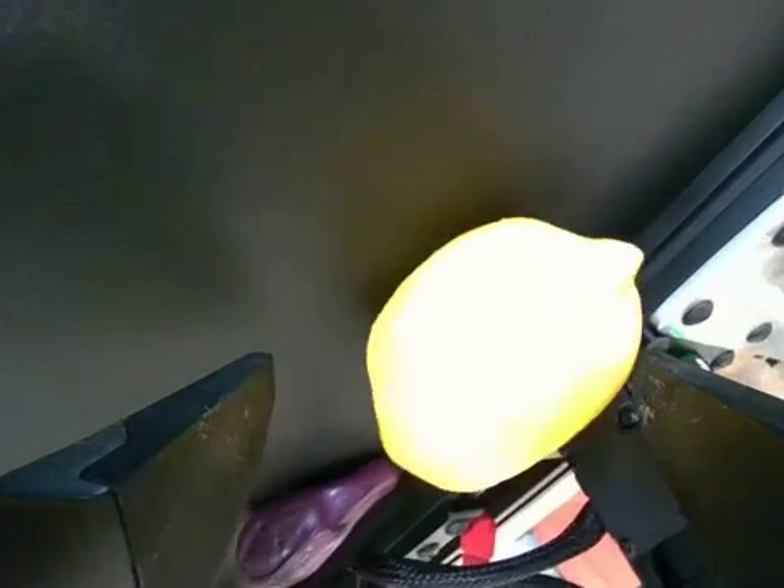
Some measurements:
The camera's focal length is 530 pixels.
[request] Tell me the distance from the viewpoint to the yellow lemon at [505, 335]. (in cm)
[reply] 10.0 cm, roughly.
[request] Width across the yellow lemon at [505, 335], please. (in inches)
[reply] 2.2 in or so.
